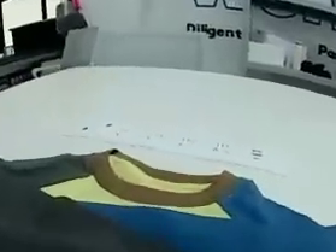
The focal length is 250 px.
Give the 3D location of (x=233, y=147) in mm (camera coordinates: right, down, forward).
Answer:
(80, 24, 306)

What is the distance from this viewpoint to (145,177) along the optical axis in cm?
22.5

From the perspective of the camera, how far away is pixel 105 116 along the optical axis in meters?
0.398

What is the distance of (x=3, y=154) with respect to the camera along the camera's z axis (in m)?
0.272

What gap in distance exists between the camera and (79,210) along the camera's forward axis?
17.6 centimetres

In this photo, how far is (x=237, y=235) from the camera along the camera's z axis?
0.522 feet

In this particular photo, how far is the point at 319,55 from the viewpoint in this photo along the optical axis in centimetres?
209.7

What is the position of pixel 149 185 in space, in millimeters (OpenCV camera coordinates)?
(-15, 51, 215)

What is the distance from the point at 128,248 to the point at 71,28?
8.283 feet

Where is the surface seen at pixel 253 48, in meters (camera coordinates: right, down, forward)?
(0.622, -0.577, 1.722)

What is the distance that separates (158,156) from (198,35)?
0.787 meters

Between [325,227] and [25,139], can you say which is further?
[25,139]

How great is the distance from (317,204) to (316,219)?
2.5 cm

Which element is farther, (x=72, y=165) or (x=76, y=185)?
(x=72, y=165)

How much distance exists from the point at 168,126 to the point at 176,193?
167 millimetres

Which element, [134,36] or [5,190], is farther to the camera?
[134,36]

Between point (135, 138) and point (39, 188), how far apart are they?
0.144 metres

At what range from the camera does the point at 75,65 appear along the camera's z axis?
207.4cm

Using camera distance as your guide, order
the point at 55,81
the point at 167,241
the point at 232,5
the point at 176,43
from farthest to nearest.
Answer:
the point at 232,5 > the point at 176,43 > the point at 55,81 > the point at 167,241

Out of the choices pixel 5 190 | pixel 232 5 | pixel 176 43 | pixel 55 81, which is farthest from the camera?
pixel 232 5

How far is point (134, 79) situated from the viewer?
0.702m

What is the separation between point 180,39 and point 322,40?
1885 mm

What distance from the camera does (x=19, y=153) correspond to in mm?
276
